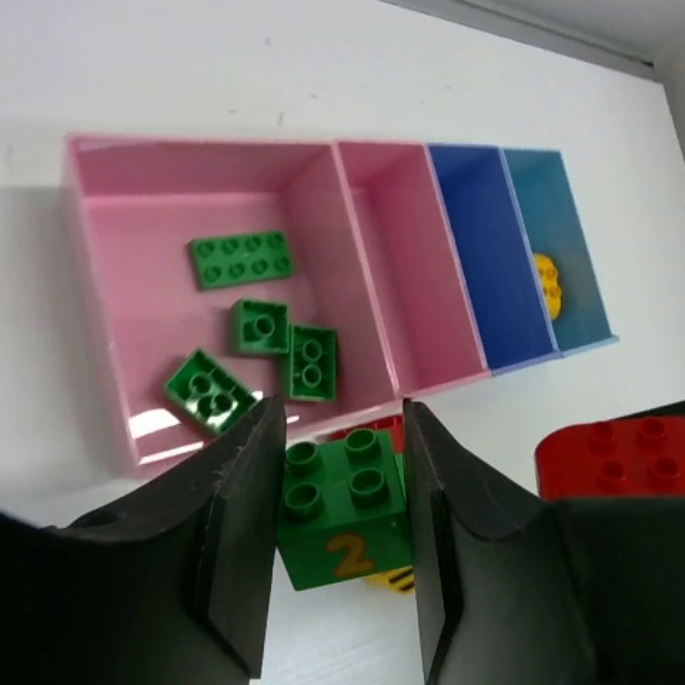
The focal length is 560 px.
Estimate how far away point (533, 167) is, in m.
0.478
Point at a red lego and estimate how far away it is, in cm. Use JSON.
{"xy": [667, 455], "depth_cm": 18.0}
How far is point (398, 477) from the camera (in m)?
0.137
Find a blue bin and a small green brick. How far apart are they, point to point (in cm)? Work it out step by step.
Blue bin: pixel (473, 174), depth ≈ 44.3 cm
Small green brick: pixel (343, 528), depth ≈ 12.6 cm
Gap in the image plane ≈ 19.6 cm
Depth gap = 44.3 - 12.6 = 31.7 cm
Straight-line distance = √(gap in the image plane² + depth gap²) = √(19.6² + 31.7²) = 37.3 cm
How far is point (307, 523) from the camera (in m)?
0.127
